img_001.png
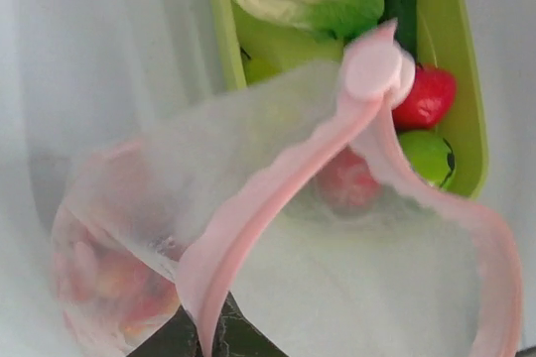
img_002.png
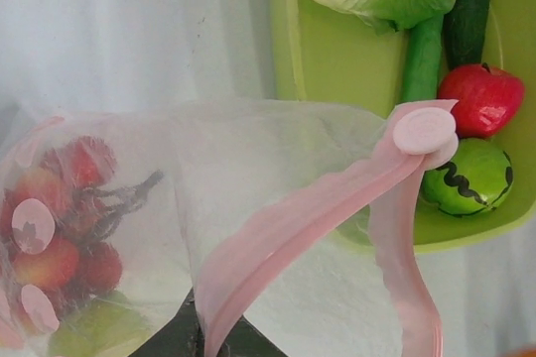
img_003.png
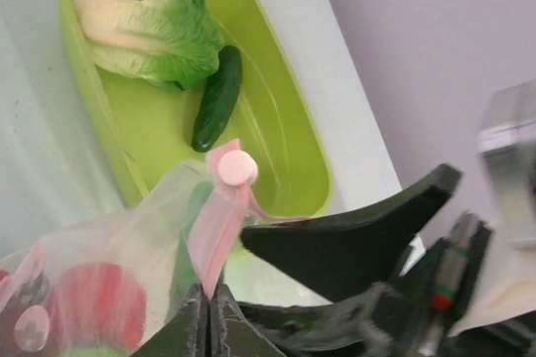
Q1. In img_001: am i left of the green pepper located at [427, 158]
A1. Yes.

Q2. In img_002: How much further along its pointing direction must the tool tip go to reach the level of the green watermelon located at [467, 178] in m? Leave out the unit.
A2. 0.225

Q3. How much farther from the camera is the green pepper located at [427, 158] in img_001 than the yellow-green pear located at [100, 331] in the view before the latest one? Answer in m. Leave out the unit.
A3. 0.078

